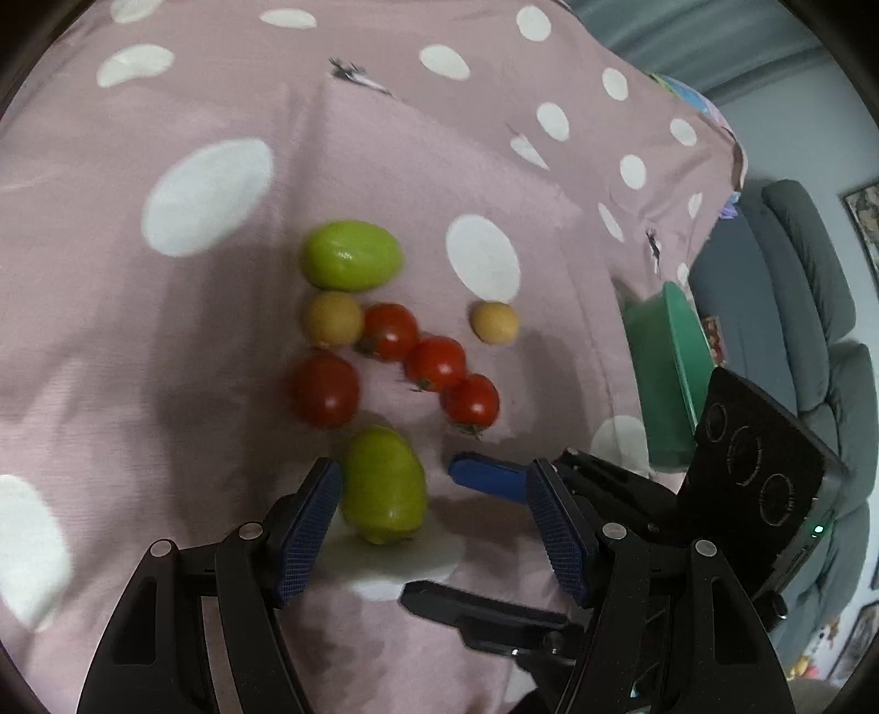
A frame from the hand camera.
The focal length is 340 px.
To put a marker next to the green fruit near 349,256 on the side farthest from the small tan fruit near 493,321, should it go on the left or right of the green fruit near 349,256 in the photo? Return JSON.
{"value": "left"}
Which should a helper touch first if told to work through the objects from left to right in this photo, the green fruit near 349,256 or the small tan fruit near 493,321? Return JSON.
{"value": "the green fruit"}
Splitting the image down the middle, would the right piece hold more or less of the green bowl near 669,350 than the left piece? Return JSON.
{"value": "more"}
